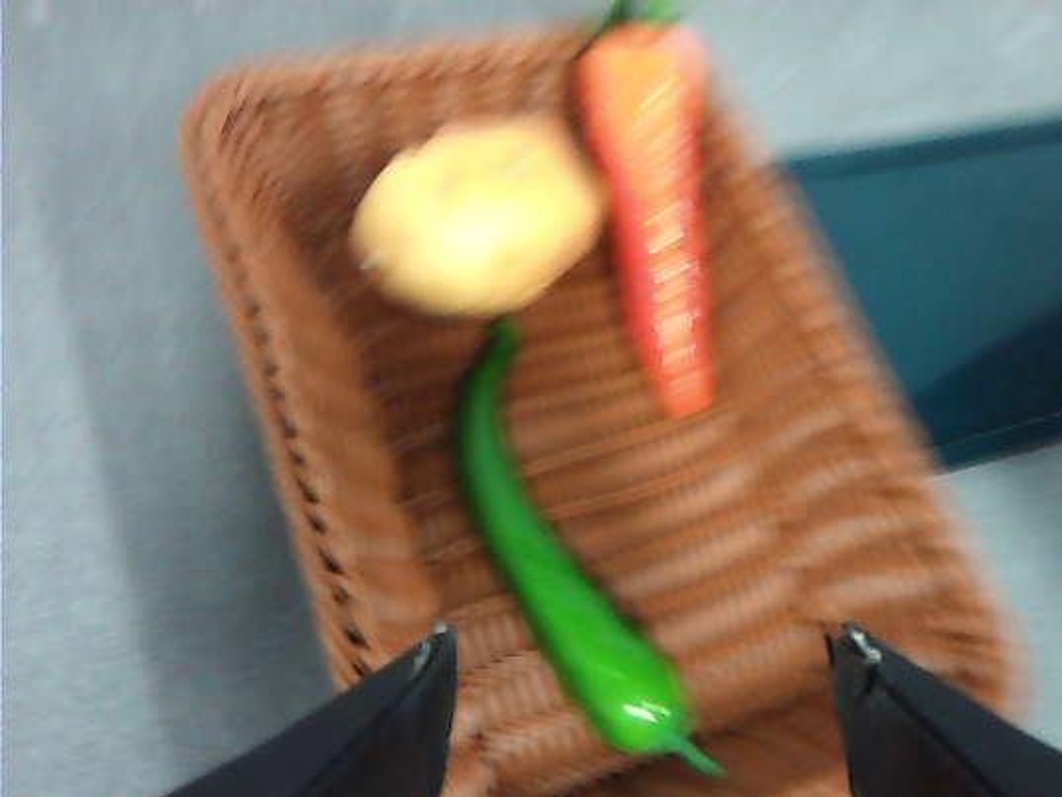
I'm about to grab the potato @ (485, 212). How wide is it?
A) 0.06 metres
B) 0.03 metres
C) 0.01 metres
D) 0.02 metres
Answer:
A) 0.06 metres
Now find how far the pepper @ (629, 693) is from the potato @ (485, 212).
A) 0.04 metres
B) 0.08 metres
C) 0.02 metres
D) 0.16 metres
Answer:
D) 0.16 metres
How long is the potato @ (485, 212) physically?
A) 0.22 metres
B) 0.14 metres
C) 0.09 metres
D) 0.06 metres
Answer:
C) 0.09 metres
